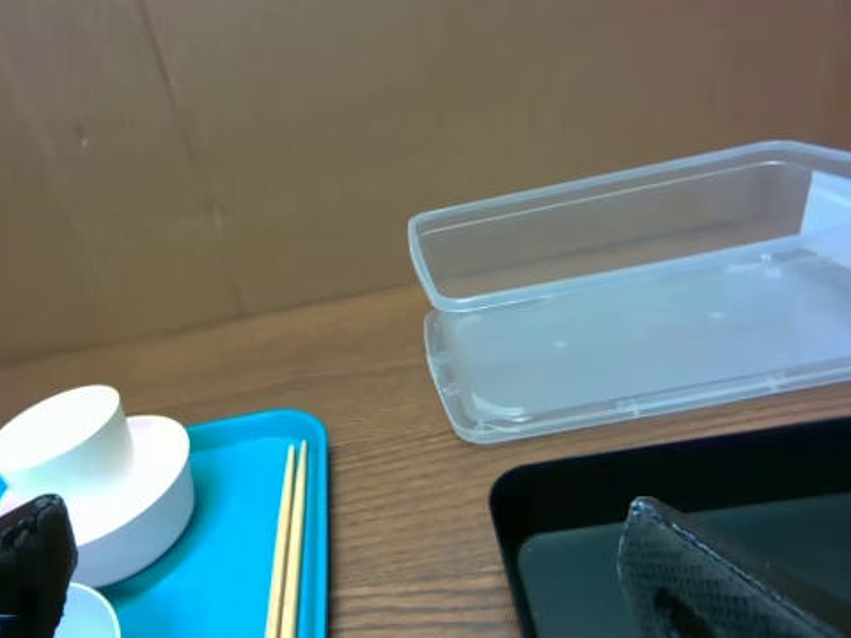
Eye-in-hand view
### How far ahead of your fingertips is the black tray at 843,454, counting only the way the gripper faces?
156 mm or so.

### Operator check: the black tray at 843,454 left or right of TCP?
Right.

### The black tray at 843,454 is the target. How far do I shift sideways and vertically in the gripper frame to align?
It's 244 mm to the right and 106 mm down in the gripper's frame.

